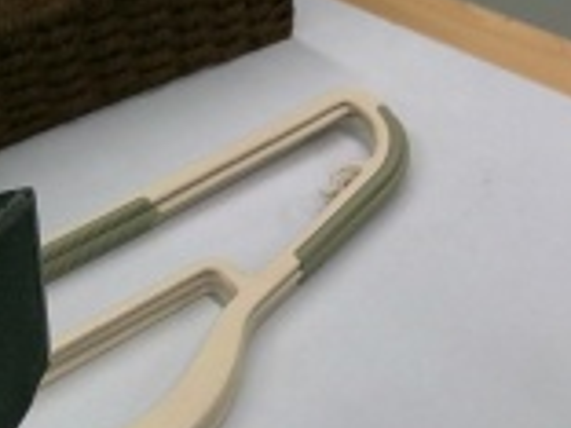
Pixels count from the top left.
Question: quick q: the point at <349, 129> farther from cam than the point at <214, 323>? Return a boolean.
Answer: True

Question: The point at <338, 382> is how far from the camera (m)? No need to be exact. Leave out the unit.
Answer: 0.30

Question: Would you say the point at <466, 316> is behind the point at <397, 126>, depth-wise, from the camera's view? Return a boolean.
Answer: False

